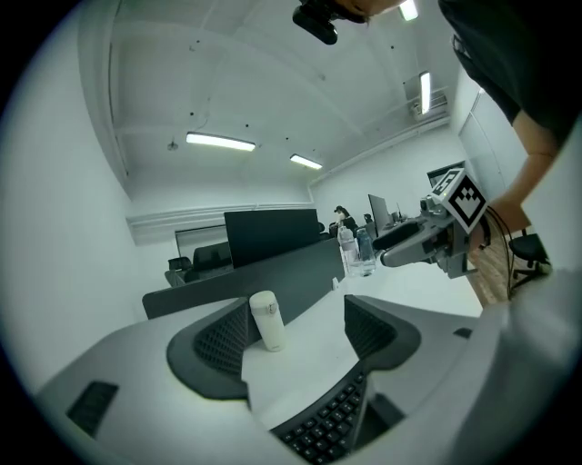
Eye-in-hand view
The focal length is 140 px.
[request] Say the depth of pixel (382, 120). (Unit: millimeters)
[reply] 2707 mm
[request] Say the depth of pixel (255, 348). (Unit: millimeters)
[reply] 344 mm
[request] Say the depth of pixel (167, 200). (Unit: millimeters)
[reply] 2223 mm
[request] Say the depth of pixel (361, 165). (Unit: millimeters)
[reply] 3767 mm
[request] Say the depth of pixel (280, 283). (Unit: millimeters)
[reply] 463 mm
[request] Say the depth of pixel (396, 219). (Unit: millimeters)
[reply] 2919 mm
